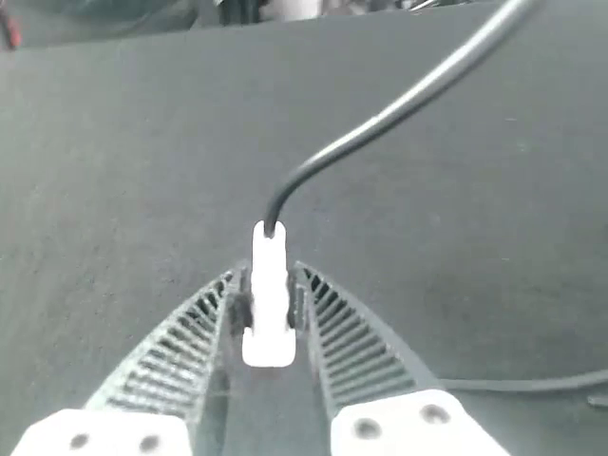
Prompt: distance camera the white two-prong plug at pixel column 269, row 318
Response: about 128 millimeters

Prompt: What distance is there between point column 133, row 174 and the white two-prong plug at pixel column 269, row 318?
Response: about 232 millimeters

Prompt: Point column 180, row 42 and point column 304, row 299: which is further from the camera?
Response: point column 180, row 42

